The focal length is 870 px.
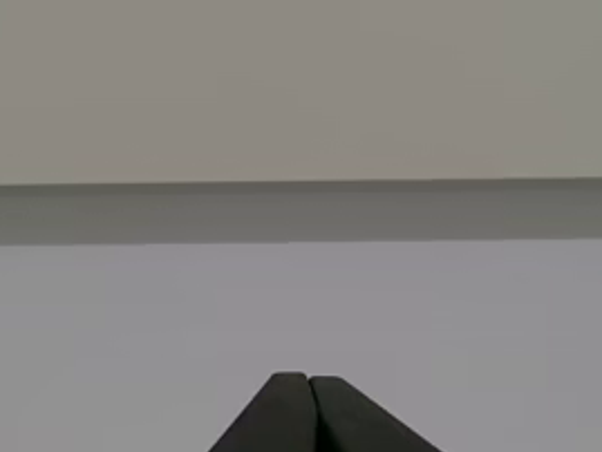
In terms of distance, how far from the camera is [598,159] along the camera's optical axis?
0.468 m

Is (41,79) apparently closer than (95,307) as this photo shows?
Yes

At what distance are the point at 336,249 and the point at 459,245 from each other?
7.1 cm

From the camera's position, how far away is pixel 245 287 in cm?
51.1

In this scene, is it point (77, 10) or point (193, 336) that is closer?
point (77, 10)

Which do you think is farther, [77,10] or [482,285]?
[482,285]

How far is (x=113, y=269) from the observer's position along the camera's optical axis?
0.504 metres

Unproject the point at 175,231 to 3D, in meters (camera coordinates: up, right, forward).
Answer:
(-0.003, -0.074, 0.501)

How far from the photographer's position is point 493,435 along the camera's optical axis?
538mm

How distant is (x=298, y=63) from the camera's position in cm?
44.4

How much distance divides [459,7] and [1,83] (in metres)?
0.236

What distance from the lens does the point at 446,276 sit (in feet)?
1.689

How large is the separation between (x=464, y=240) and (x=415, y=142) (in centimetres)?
8.1

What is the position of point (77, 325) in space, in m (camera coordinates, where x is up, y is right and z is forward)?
(-0.060, -0.135, 0.510)

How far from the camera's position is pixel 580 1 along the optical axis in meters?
0.440

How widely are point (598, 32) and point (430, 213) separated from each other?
13.1cm

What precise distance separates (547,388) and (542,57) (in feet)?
0.668

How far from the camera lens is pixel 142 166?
45.7 centimetres

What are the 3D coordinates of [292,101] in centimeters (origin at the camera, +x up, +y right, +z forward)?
(6.4, -0.5, 45.0)

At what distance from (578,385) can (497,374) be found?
1.96 inches

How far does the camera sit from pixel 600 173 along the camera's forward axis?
471mm
